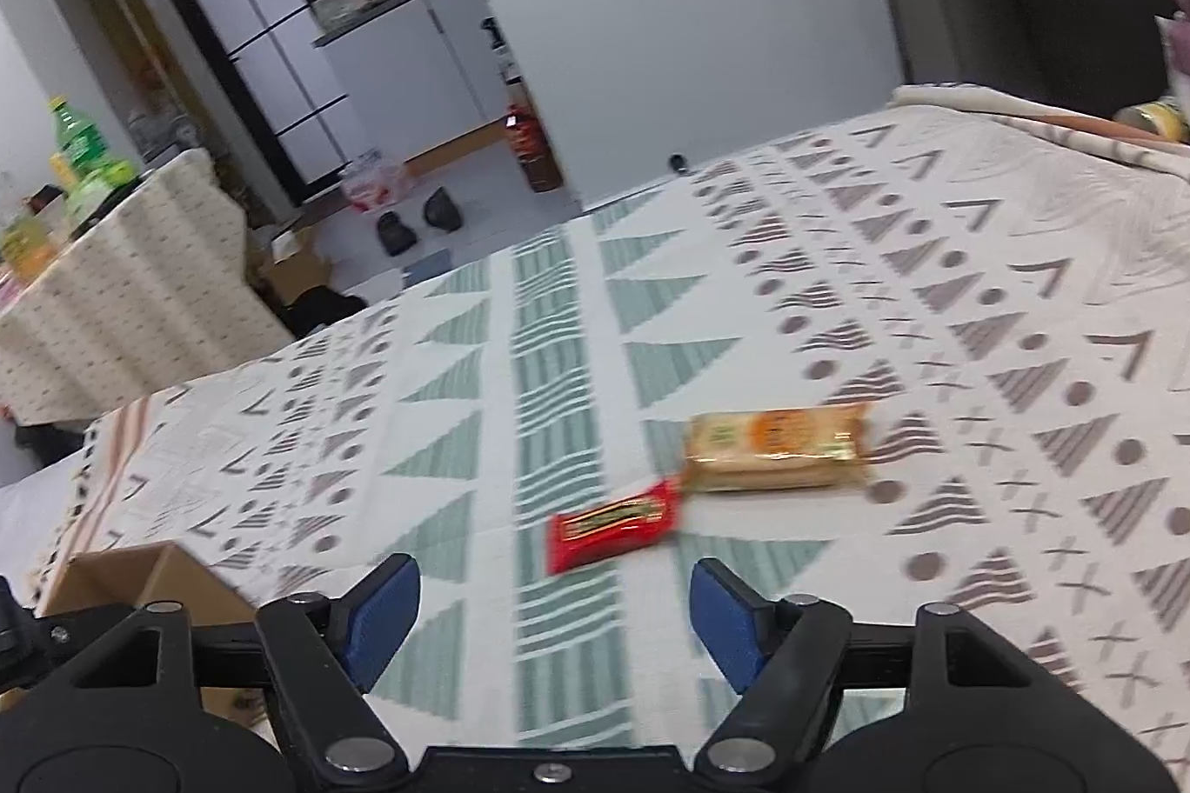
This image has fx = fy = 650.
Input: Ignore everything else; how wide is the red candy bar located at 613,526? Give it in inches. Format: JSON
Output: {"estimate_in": 1.1}
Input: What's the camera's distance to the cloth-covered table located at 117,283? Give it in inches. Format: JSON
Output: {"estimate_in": 31.1}
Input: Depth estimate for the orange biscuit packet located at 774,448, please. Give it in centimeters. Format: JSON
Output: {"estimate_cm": 29.3}
